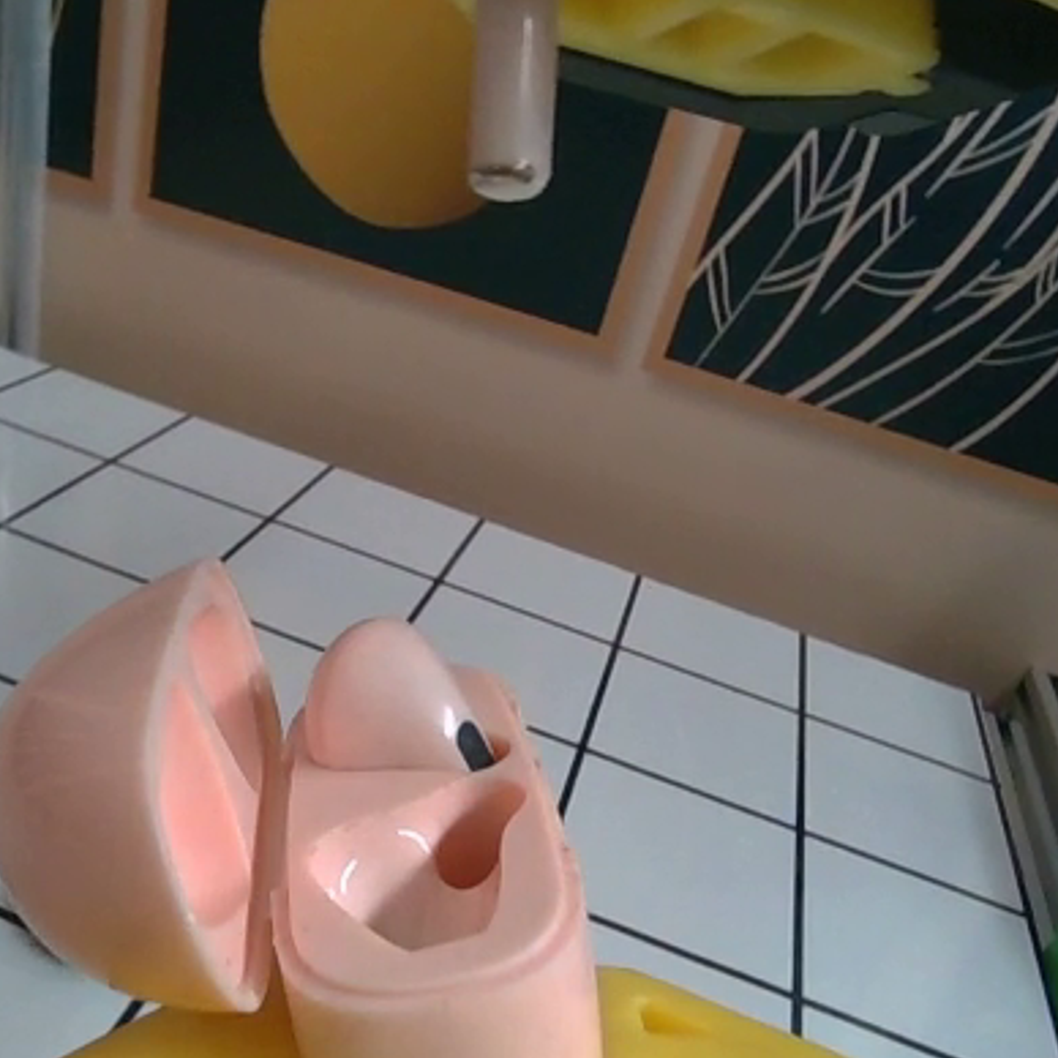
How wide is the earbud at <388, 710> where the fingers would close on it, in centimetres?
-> 1.2 cm
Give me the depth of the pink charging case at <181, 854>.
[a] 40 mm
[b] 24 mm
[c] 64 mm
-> c
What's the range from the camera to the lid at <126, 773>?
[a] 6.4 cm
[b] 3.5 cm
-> a
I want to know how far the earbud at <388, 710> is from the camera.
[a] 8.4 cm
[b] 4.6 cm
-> a
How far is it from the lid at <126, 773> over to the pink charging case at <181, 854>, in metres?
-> 0.006 m
